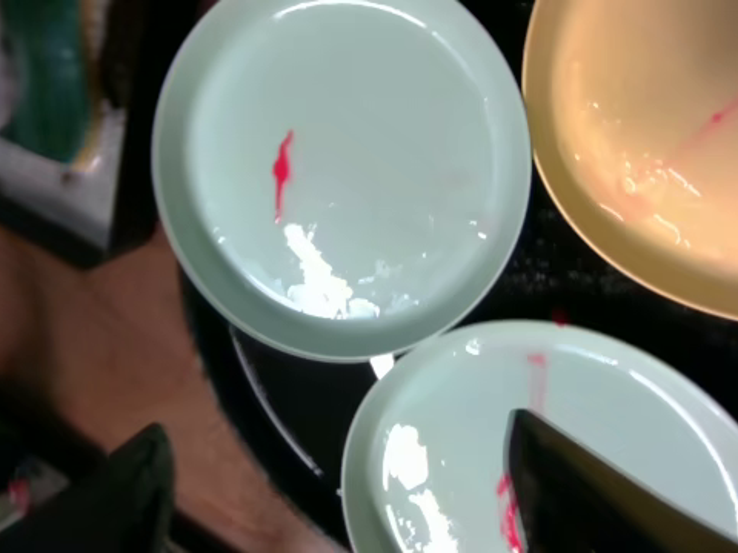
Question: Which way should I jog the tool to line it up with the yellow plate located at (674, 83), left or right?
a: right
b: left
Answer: a

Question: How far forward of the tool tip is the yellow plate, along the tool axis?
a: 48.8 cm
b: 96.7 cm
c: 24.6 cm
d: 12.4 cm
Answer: d

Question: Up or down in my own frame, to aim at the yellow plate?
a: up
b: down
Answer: a

